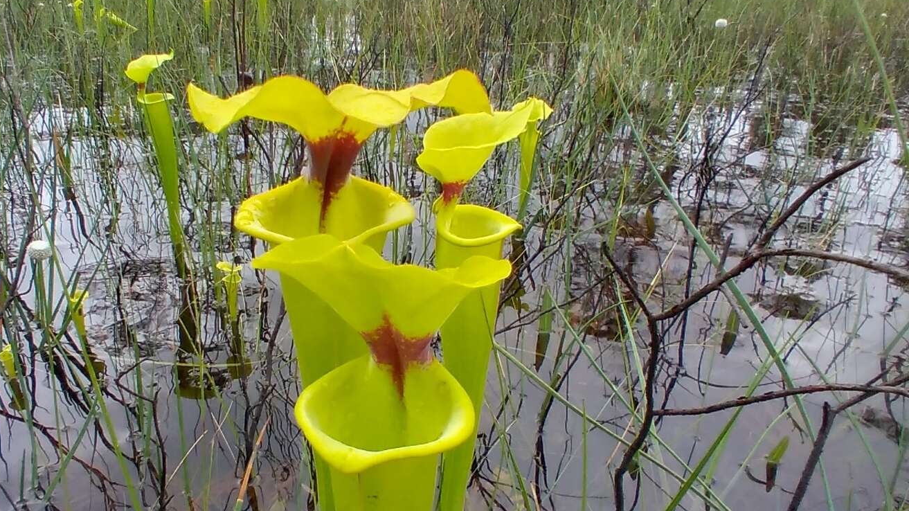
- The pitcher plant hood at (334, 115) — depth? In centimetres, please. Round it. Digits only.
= 48
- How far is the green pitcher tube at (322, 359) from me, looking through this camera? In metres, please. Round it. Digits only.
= 0.51
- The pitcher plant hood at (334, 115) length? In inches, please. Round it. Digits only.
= 6
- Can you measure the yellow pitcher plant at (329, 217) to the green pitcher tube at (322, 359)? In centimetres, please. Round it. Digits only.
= 9
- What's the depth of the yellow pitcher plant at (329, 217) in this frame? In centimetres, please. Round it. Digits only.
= 53
